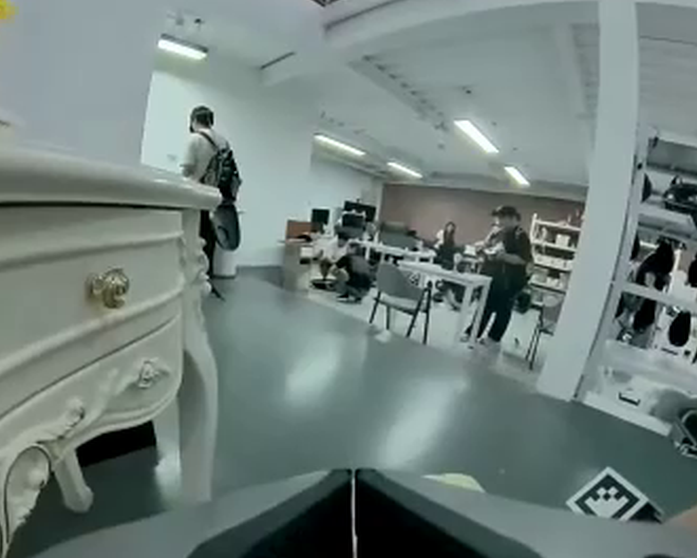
**Question:** Determine whether the spot at (636, 288) is positioned at a distance of less than 3.3 m from the camera. Reply YES or NO.
**Answer:** YES

**Question:** Estimate the distance between the camera and the spot at (83, 493). Round it.
**Answer:** Roughly 0.5 m

**Question:** What's the distance from my viewpoint to the spot at (165, 449)? Round it.
**Answer:** Roughly 0.9 m

**Question:** How far off is the spot at (326, 292) from whoever took this picture? Round it.
**Answer:** Roughly 5.0 m

**Question:** Please determine how far apart the spot at (636, 288) and the spot at (326, 292) are. Round it.
**Answer:** Roughly 4.1 m

